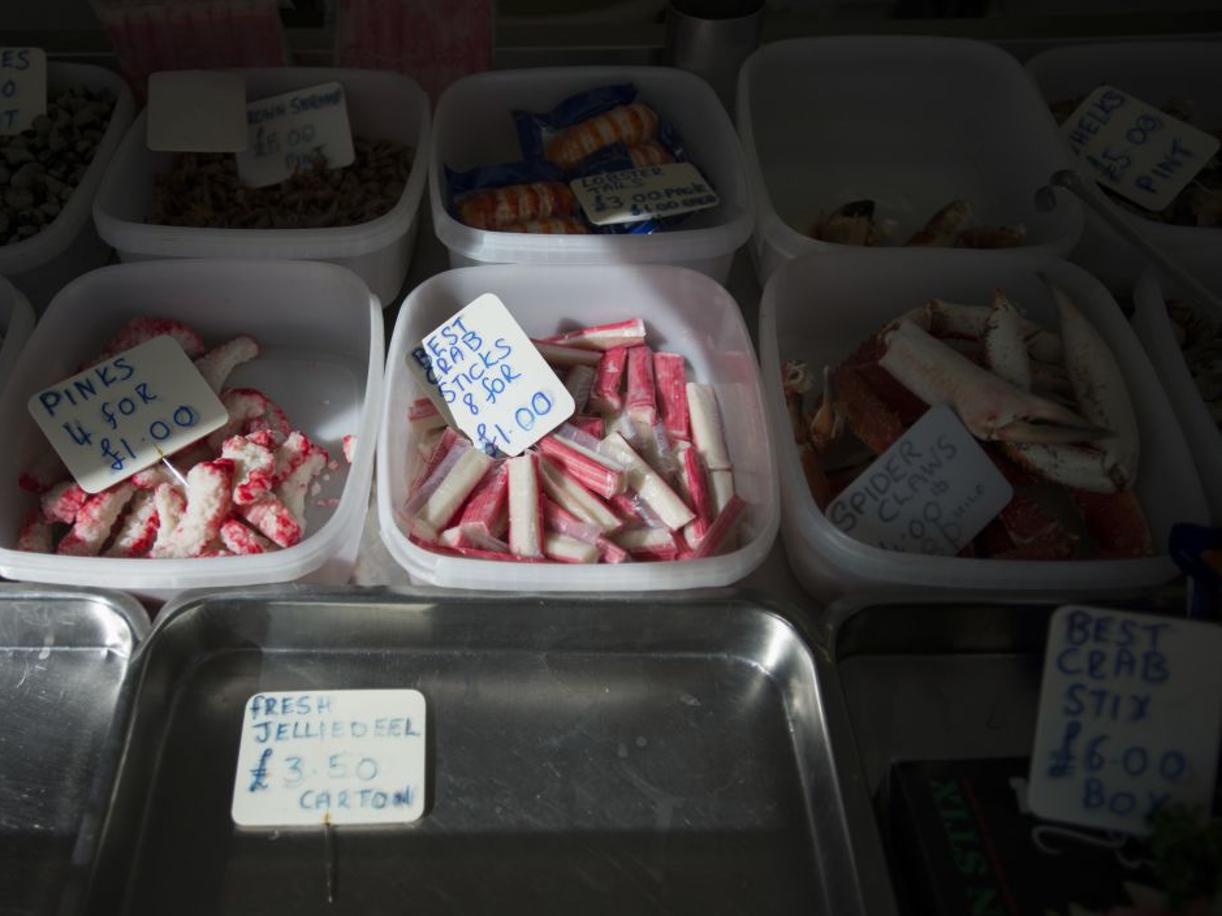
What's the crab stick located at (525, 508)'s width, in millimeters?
15 mm
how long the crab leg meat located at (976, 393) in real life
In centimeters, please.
12.3 cm
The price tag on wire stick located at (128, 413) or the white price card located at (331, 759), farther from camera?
the price tag on wire stick
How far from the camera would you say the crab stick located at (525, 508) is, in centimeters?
62.0 cm
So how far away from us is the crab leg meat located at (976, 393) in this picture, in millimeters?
620 mm
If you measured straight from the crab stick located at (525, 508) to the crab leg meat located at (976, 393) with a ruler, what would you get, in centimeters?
24.2 cm
